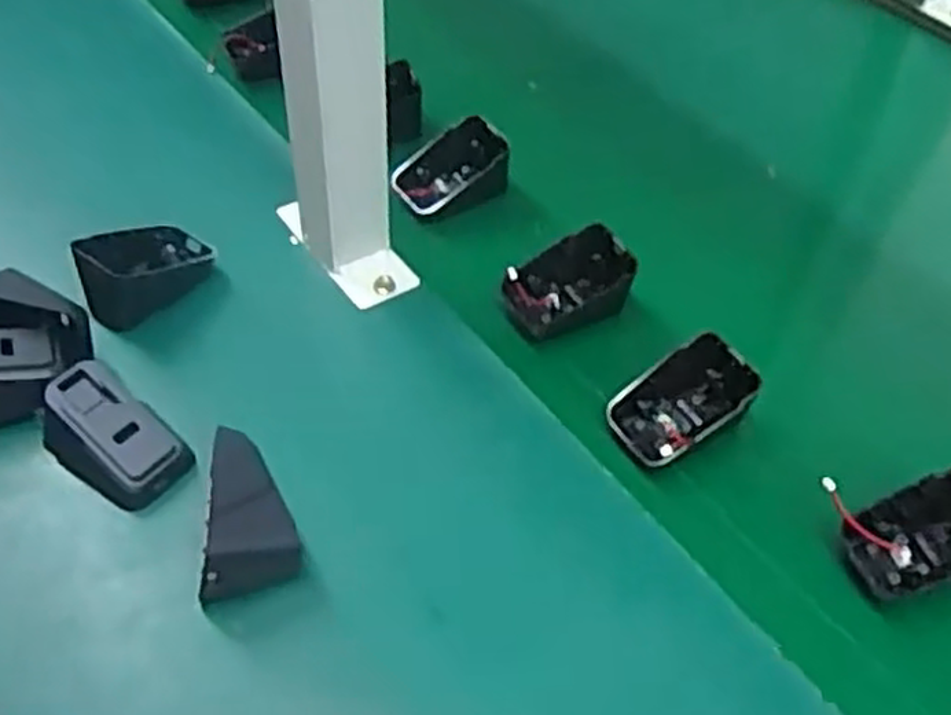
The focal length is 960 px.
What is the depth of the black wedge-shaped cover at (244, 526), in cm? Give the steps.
Edge pixels: (226, 426), (209, 604)
True span ~ 8.0 cm
Span in pixels = sqrt((226 - 209)**2 + (604 - 426)**2) = 179 px
Depth = focal length * true span / span in pixels = 960 * 8.0 / 179 = 42.9 cm
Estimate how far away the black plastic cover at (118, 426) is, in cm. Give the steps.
Edge pixels: (51, 380), (163, 493)
True span ~ 7.6 cm
Span in pixels = sqrt((163 - 51)**2 + (493 - 380)**2) = 159 px
Depth = focal length * true span / span in pixels = 960 * 7.6 / 159 = 45.9 cm
